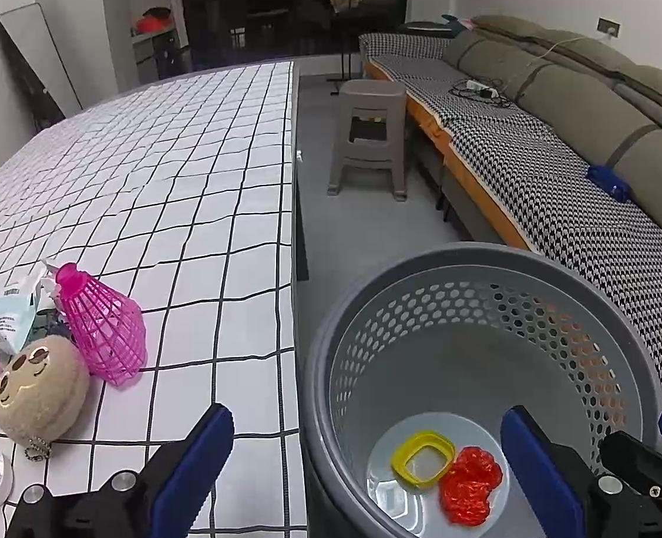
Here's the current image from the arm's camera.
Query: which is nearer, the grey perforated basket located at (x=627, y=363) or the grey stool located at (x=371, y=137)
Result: the grey perforated basket
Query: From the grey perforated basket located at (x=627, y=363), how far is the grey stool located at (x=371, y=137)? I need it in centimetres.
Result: 153.9 centimeters
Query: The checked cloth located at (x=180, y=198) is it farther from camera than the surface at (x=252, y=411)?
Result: Yes.
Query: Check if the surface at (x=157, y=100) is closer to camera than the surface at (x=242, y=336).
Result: No.
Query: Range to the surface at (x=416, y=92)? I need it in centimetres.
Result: The depth is 156.6 centimeters.
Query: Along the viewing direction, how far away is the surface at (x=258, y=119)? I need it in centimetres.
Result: 48.5 centimeters.
